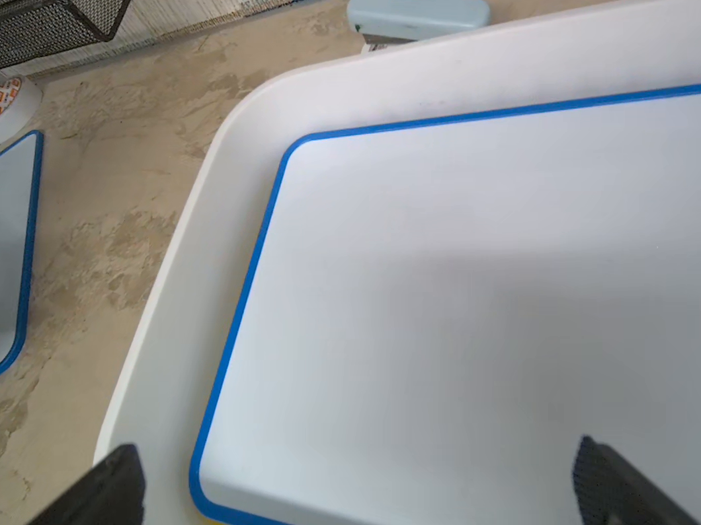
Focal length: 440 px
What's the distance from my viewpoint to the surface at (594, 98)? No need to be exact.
roughly 23 cm
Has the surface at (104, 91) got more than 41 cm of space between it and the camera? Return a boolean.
true
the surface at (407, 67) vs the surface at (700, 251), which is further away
the surface at (407, 67)
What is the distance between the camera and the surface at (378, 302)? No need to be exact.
roughly 23 cm
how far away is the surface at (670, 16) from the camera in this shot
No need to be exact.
roughly 20 cm
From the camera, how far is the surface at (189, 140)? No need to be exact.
roughly 41 cm
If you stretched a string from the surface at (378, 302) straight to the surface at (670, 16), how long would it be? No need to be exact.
roughly 19 cm
